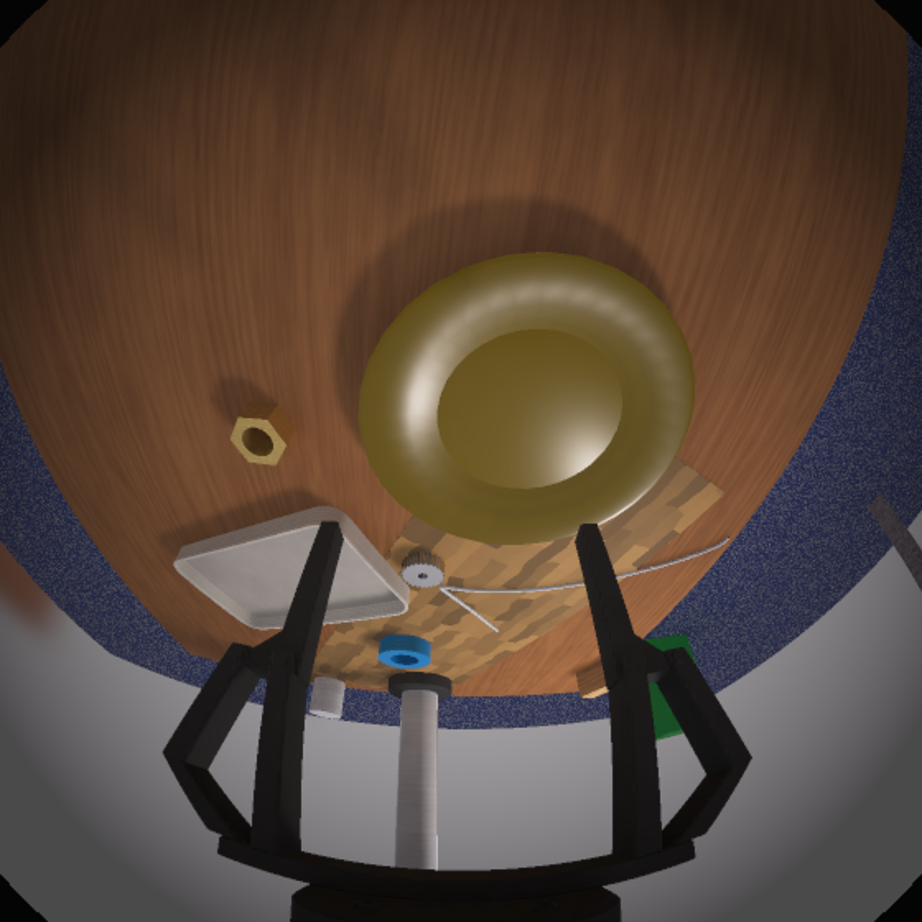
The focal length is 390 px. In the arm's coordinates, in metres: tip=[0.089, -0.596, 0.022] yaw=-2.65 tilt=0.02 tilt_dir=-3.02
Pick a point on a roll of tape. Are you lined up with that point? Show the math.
Roll of tape: pixel (404, 647)
Going straight down, the gripper lands at: (457, 414)
Error right in the picture ≈ -0.055 m
Error up in the picture ≈ -0.274 m
Picture right, in the arm's axes = (cos(yaw), sin(yaw)) = (cos(-2.65), sin(-2.65)) = (-0.882, -0.472)
Picture up, in the arm's axes = (-sin(yaw), cos(yaw)) = (0.472, -0.882)
Move = error right × picture right + error up × picture up = -0.055 × (-0.882, -0.472) + (-0.274) × (0.472, -0.882) = (-0.081, 0.268) m
Target = tip + move = (0.089, -0.596) + (-0.081, 0.268) = (0.008, -0.328) m
Distance to move = √((-0.081)² + 0.268²) = 0.280 m
Lined up (within 0.02 m)? 0.280 ≥ 0.02, so no
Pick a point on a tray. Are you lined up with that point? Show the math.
Tray: pixel (279, 565)
Going straight down, the gripper lands at: (457, 414)
Error right in the picture ≈ -0.151 m
Error up in the picture ≈ -0.147 m
Picture right, in the arm's axes = (cos(yaw), sin(yaw)) = (cos(-2.65), sin(-2.65)) = (-0.882, -0.472)
Picture up, in the arm's axes = (-sin(yaw), cos(yaw)) = (0.472, -0.882)
Move = error right × picture right + error up × picture up = -0.151 × (-0.882, -0.472) + (-0.147) × (0.472, -0.882) = (0.064, 0.201) m
Target = tip + move = (0.089, -0.596) + (0.064, 0.201) = (0.153, -0.395) m
Distance to move = √(0.064² + 0.201²) = 0.211 m
Lined up (within 0.02 m)? 0.211 ≥ 0.02, so no
